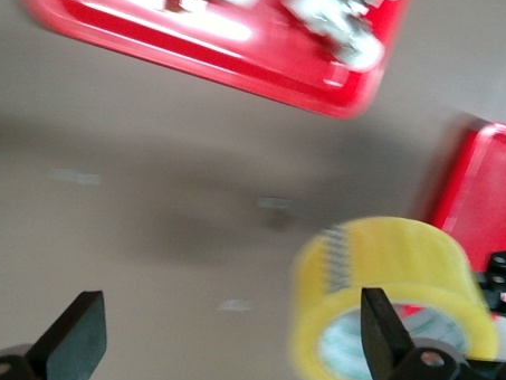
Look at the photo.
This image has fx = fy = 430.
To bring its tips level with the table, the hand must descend 254 mm.
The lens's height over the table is 379 mm.
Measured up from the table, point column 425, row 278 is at 239 mm.
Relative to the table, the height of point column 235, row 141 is 0 mm.
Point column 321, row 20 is 40 mm above the table.
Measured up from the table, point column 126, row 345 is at 0 mm.
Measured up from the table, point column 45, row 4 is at 21 mm.
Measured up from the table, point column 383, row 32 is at 23 mm.
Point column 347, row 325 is 205 mm above the table.
